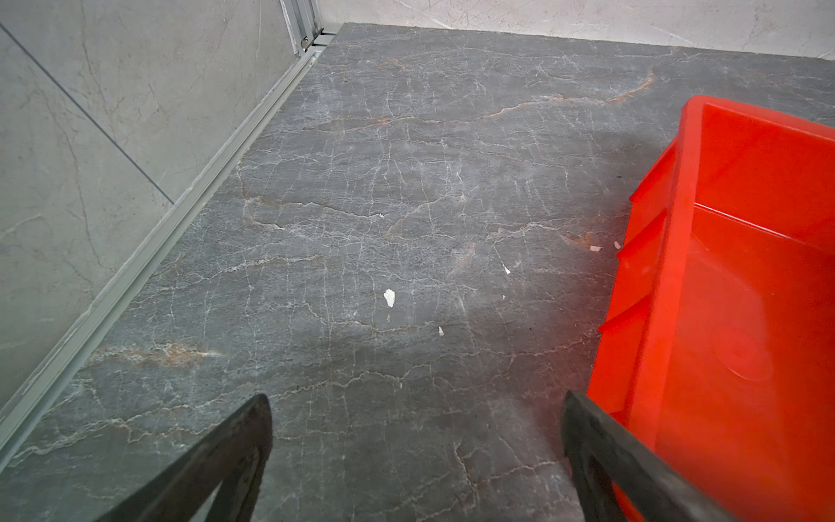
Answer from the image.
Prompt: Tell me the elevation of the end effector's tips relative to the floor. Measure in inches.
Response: The drop is 2.0 inches.

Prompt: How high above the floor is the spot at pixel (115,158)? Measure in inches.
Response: Its height is 0.9 inches.

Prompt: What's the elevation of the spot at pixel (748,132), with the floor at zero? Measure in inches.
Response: Its height is 2.1 inches.

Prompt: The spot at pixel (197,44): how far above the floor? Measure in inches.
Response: It's 1.7 inches up.

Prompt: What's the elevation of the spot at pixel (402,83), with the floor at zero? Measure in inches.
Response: Its height is 0.0 inches.

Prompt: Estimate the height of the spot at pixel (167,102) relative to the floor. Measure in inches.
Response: Its height is 1.0 inches.

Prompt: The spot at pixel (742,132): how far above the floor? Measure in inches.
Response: Its height is 2.1 inches.

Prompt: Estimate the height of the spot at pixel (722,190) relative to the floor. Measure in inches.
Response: Its height is 0.8 inches.

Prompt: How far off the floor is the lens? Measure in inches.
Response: It's 6.1 inches up.

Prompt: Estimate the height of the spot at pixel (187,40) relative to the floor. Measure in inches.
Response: Its height is 1.9 inches.

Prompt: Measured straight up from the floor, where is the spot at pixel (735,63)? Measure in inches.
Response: It's 0.0 inches up.

